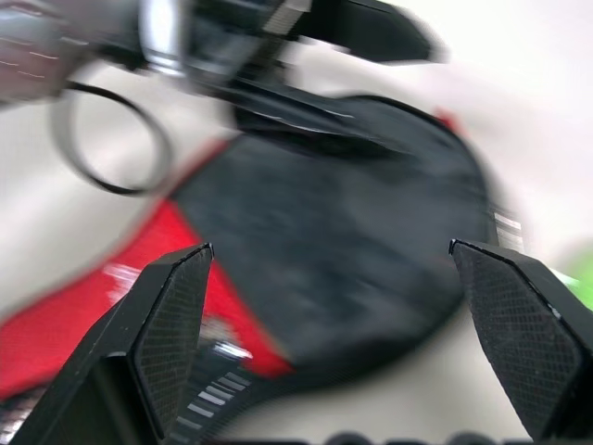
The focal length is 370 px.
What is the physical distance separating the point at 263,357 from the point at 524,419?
0.405 feet

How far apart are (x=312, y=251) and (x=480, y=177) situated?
106 mm

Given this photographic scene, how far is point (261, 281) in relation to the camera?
0.644 ft

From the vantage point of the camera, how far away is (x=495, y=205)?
20.9 centimetres

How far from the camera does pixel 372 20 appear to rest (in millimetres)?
177

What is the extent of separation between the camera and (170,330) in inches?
2.87

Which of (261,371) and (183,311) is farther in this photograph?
(261,371)

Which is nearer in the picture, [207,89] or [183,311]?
[183,311]

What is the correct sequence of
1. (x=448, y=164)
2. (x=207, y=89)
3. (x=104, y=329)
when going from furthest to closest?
(x=448, y=164)
(x=207, y=89)
(x=104, y=329)

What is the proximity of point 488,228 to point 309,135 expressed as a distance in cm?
10.7

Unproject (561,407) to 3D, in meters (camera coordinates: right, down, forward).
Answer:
(0.046, 0.032, 0.062)

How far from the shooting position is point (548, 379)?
0.212 feet

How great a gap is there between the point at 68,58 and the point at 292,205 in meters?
0.13

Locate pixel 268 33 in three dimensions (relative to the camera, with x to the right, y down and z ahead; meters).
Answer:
(-0.010, -0.082, 0.157)

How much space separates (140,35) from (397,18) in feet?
0.40

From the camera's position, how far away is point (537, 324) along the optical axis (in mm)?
68

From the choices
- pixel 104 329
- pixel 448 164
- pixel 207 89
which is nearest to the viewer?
pixel 104 329

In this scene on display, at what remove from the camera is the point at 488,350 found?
3.36 inches

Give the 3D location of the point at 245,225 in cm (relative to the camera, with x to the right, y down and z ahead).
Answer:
(-2.7, 0.2, 21.5)

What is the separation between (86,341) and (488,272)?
0.09 metres

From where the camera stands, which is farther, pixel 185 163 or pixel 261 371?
pixel 185 163

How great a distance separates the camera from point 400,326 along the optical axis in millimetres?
171

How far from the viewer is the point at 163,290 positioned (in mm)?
72
